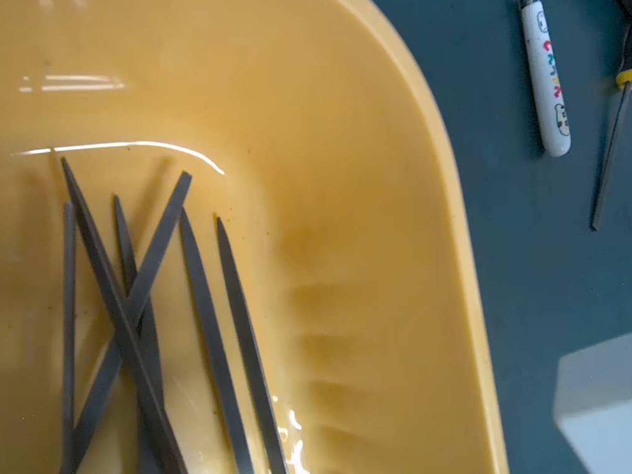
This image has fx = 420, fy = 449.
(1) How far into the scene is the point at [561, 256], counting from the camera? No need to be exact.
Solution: Around 29 centimetres.
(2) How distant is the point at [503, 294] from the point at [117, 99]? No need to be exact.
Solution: Around 21 centimetres.
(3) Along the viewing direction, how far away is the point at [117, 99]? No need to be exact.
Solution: Around 10 centimetres.
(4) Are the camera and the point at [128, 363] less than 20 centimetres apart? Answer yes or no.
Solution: Yes.
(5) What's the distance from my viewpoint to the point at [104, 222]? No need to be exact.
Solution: Around 11 centimetres.
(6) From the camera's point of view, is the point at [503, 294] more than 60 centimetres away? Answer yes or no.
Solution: No.
